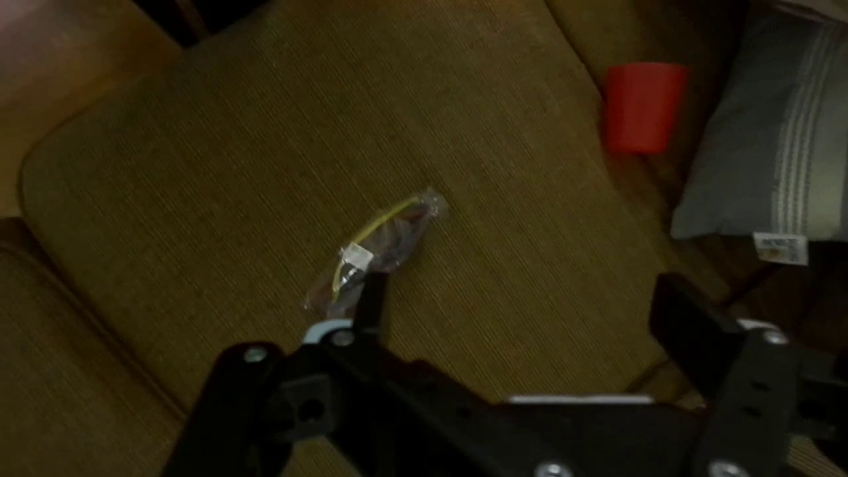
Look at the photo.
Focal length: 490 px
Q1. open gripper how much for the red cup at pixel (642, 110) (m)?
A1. 0.075 meters

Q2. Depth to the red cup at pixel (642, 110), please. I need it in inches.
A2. 18.8 inches

